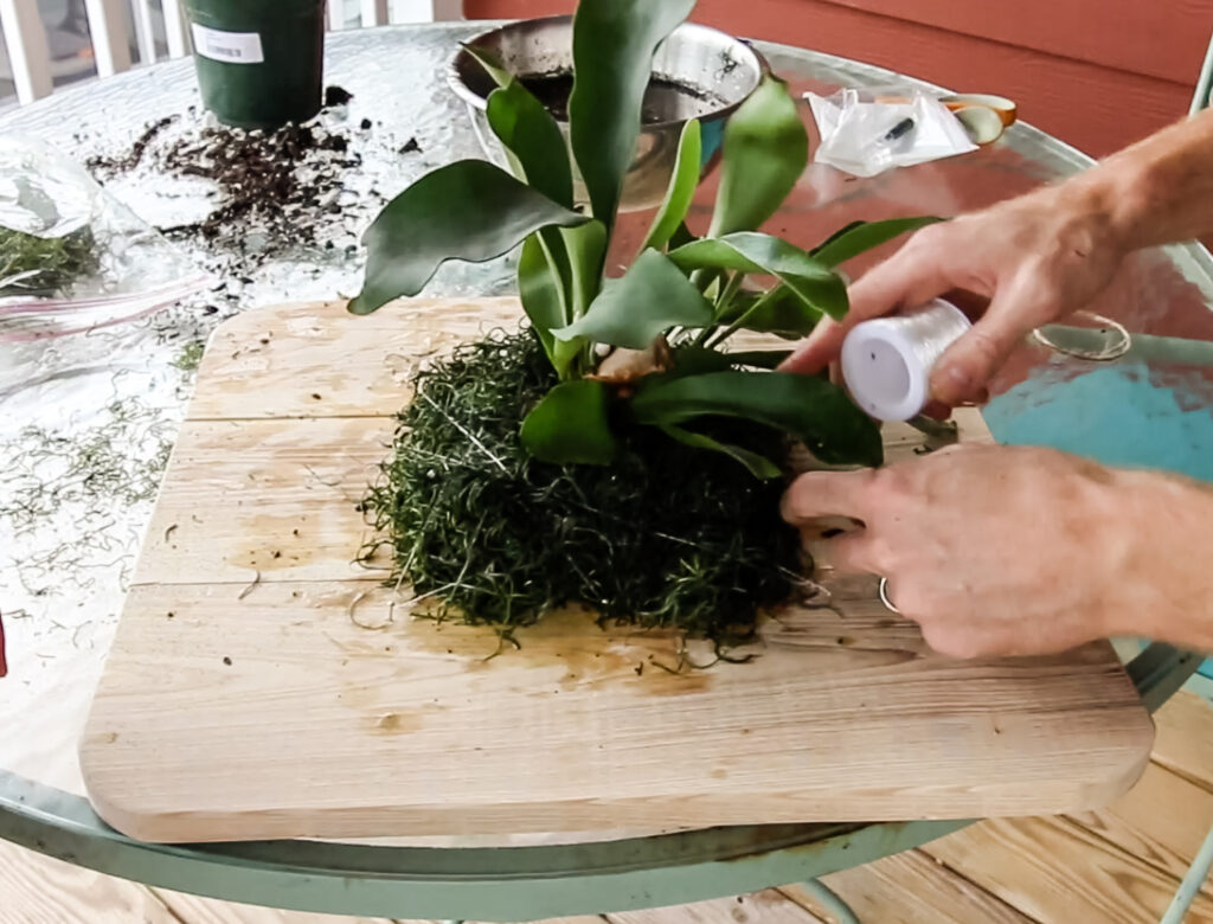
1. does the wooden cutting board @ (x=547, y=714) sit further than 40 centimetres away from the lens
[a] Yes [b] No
a
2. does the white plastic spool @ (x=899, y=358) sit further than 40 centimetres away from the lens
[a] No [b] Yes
b
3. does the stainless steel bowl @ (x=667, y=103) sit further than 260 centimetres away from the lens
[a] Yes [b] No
b
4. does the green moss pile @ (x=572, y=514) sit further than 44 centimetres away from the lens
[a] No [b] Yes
b
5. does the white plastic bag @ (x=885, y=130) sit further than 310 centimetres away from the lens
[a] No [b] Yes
a
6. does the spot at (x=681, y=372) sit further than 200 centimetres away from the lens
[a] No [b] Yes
a
